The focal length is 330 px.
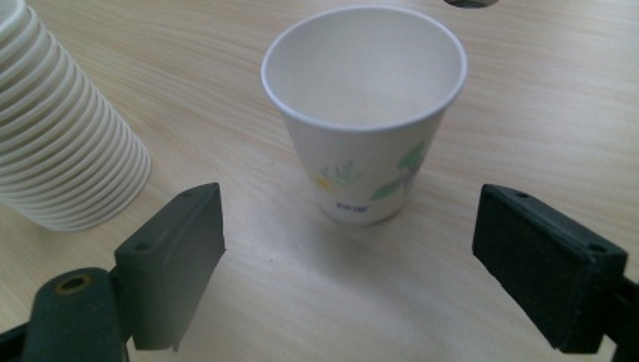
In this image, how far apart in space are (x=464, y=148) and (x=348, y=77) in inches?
3.24

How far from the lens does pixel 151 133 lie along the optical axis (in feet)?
0.745

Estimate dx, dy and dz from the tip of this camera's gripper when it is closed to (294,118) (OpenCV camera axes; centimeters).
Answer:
(-1.7, -2.8, 0.2)

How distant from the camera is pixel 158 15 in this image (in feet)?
1.078

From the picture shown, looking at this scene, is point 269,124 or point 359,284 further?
point 269,124

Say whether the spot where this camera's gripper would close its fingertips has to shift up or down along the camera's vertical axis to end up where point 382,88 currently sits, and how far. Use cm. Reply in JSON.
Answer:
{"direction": "up", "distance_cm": 5.2}

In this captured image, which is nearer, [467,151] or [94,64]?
[467,151]

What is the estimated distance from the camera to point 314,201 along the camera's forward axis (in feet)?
0.586

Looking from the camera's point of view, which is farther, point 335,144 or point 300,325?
point 300,325

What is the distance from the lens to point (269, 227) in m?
0.173

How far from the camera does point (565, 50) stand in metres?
0.230

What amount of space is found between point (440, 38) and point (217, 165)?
14.1cm

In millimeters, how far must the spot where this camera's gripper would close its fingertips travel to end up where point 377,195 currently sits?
35

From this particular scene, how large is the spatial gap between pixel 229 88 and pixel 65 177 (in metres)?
0.125

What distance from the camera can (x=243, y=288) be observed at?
6.09 inches

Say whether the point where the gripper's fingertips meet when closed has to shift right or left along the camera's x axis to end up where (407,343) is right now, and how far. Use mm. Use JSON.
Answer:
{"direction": "right", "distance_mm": 27}

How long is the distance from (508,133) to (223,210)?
0.171 m

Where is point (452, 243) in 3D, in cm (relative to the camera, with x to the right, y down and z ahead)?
(6.4, 3.0, 15.5)

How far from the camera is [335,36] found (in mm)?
149

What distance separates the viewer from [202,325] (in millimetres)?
147

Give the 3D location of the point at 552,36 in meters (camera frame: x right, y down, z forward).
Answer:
(0.172, -0.106, 0.240)

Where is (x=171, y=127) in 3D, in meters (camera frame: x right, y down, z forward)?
(-0.103, -0.037, 0.228)

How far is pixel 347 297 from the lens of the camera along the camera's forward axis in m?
0.147

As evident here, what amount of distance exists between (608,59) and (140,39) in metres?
0.376

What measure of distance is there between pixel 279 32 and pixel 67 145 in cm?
19.2

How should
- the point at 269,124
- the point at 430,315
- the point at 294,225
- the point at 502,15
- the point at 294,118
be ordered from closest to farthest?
the point at 294,118 → the point at 430,315 → the point at 294,225 → the point at 269,124 → the point at 502,15

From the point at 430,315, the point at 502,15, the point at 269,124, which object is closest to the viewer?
the point at 430,315
